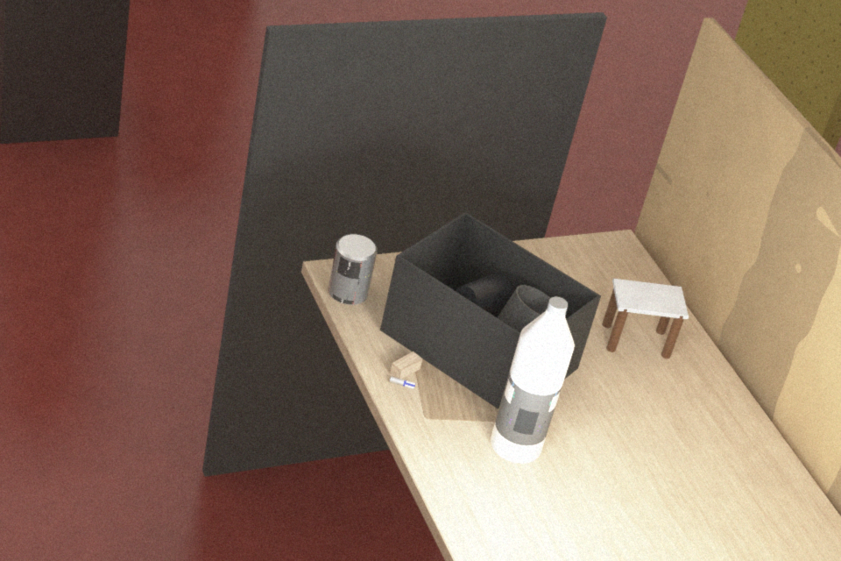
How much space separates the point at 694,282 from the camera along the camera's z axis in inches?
128.29

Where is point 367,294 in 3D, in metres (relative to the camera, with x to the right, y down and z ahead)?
(-0.096, 0.026, 3.082)

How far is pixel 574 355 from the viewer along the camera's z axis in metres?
2.99

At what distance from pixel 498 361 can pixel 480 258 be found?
27.1 centimetres

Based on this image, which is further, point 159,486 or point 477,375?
point 159,486

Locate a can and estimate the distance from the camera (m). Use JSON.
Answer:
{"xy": [352, 269], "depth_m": 3.016}

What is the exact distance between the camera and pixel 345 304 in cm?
307.1

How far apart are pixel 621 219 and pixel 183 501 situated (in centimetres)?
175.7

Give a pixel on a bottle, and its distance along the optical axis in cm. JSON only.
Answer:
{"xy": [533, 385], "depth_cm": 272.6}

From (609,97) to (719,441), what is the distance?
2.70 metres

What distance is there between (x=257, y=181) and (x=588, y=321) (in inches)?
31.29

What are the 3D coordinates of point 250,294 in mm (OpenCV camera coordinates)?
(-357, 30, 3575)

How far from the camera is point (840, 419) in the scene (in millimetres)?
2880

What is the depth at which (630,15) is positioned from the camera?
598.2 centimetres

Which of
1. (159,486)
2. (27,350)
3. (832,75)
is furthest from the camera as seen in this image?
(832,75)

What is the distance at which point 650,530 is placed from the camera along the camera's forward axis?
2764 millimetres

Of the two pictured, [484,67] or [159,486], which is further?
[159,486]

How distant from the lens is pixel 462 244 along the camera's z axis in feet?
10.15

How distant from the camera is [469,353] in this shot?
2.91m
